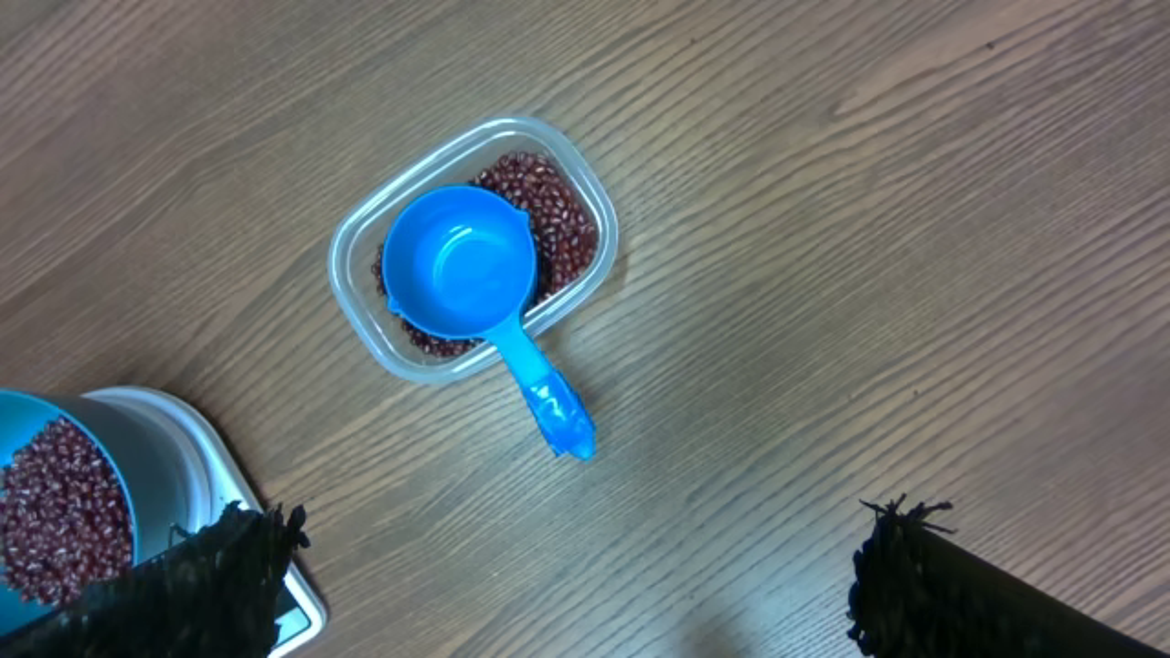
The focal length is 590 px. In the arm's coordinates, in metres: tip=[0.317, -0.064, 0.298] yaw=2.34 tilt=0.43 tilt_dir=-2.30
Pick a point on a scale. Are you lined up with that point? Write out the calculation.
Scale: pixel (216, 485)
Where the gripper would land: (597, 379)
Error right in the image ≈ -0.255 m
Error up in the image ≈ -0.072 m
Image right, in the arm's axes = (cos(yaw), sin(yaw)) = (cos(2.34), sin(2.34)) = (-0.696, 0.718)
Image up, in the arm's axes = (-sin(yaw), cos(yaw)) = (-0.718, -0.696)
Move = error right × image right + error up × image up = -0.255 × (-0.696, 0.718) + (-0.072) × (-0.718, -0.696) = (0.229, -0.133) m
Goal = tip + move = (0.317, -0.064) + (0.229, -0.133) = (0.546, -0.197) m
Distance to move = √(0.229² + (-0.133)²) = 0.265 m
Lined up (within 0.02 m)? 0.265 ≥ 0.02, so no
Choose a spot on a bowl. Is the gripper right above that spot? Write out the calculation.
Bowl: pixel (465, 156)
Where the gripper would land: (597, 379)
Error right in the image ≈ -0.077 m
Error up in the image ≈ 0.136 m
Image right, in the arm's axes = (cos(yaw), sin(yaw)) = (cos(2.34), sin(2.34)) = (-0.696, 0.718)
Image up, in the arm's axes = (-sin(yaw), cos(yaw)) = (-0.718, -0.696)
Move = error right × image right + error up × image up = -0.077 × (-0.696, 0.718) + 0.136 × (-0.718, -0.696) = (-0.044, -0.150) m
Goal = tip + move = (0.317, -0.064) + (-0.044, -0.150) = (0.273, -0.214) m
Distance to move = √((-0.044)² + (-0.150)²) = 0.156 m
Lined up (within 0.02 m)? 0.156 ≥ 0.02, so no
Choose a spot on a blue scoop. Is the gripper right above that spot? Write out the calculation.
Blue scoop: pixel (461, 249)
Where the gripper would land: (597, 379)
Error right in the image ≈ -0.085 m
Error up in the image ≈ 0.085 m
Image right, in the arm's axes = (cos(yaw), sin(yaw)) = (cos(2.34), sin(2.34)) = (-0.696, 0.718)
Image up, in the arm's axes = (-sin(yaw), cos(yaw)) = (-0.718, -0.696)
Move = error right × image right + error up × image up = -0.085 × (-0.696, 0.718) + 0.085 × (-0.718, -0.696) = (-0.002, -0.120) m
Goal = tip + move = (0.317, -0.064) + (-0.002, -0.120) = (0.315, -0.184) m
Distance to move = √((-0.002)² + (-0.120)²) = 0.120 m
Lined up (within 0.02 m)? 0.120 ≥ 0.02, so no
